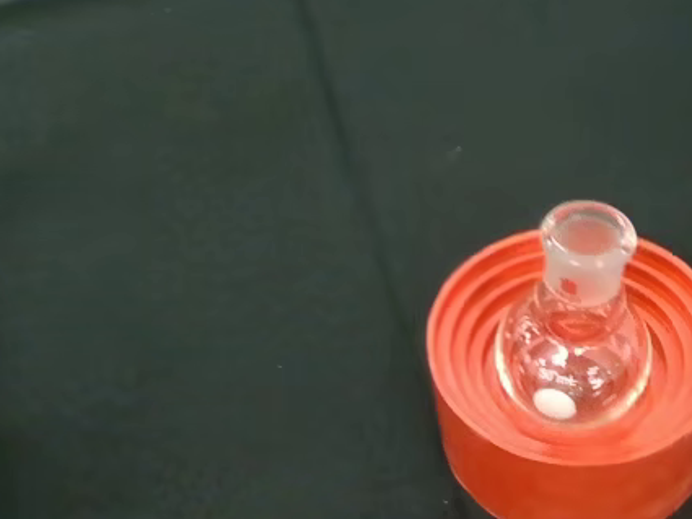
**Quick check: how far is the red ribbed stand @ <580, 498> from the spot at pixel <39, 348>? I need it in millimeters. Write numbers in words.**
Two hundred twenty-seven millimetres

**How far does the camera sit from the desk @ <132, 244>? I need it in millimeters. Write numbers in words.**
Four hundred forty-one millimetres

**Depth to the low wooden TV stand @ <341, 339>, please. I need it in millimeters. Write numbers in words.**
Not in view

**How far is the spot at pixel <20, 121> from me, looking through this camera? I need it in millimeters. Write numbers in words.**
Five hundred seven millimetres

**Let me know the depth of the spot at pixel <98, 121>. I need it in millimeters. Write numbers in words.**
Four hundred ninety-nine millimetres

